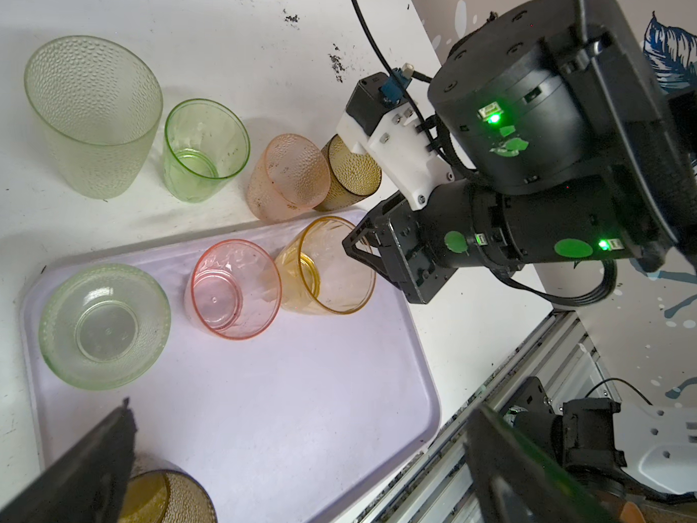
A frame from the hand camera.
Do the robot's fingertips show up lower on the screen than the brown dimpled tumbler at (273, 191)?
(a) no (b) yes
(b) yes
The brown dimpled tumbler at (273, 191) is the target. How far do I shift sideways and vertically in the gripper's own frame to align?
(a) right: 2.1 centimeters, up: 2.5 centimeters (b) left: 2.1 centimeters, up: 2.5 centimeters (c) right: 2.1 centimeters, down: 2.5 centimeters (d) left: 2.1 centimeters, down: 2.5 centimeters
(d) left: 2.1 centimeters, down: 2.5 centimeters
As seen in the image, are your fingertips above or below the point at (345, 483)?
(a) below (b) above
(b) above
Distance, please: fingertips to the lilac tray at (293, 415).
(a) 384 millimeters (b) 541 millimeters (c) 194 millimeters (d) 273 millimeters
(d) 273 millimeters
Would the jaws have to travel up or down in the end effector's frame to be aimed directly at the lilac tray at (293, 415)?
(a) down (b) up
(a) down
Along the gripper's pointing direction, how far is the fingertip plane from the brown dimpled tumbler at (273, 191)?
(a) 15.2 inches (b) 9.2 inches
(b) 9.2 inches
